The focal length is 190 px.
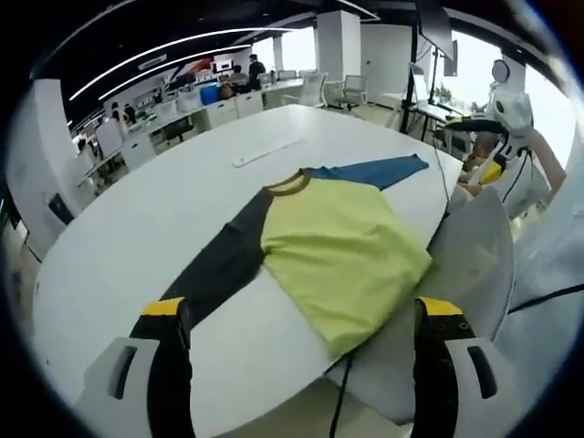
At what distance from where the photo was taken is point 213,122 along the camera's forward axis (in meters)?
2.02

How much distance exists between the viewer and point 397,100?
5.725 feet

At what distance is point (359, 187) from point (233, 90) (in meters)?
2.48

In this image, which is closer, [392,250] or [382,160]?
[392,250]

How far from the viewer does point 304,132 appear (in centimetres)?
78.6

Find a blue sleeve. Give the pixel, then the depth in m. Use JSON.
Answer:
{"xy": [374, 171], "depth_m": 0.534}

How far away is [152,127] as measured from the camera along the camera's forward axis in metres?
1.61

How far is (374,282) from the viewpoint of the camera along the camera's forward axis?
29.2 cm

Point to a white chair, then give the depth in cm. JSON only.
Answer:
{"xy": [312, 90], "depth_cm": 215.8}

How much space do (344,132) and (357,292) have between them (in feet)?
2.30

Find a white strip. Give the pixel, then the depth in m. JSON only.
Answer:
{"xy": [265, 152], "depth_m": 0.657}

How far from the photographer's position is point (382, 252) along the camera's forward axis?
1.084 ft

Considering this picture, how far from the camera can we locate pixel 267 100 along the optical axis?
351.1 centimetres

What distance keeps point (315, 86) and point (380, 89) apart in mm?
3197

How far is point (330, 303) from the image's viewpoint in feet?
0.90

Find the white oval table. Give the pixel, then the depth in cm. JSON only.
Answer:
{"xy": [164, 192], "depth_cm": 53.7}

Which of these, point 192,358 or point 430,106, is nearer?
point 192,358

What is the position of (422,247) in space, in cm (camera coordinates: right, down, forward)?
(23.6, 5.8, 32.0)

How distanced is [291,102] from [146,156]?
1.91 meters

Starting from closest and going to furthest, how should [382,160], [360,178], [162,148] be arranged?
[360,178]
[382,160]
[162,148]

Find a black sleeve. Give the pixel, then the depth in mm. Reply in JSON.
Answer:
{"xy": [219, 265], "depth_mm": 336}

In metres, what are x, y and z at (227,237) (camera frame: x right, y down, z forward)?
(-0.154, 0.041, 0.382)
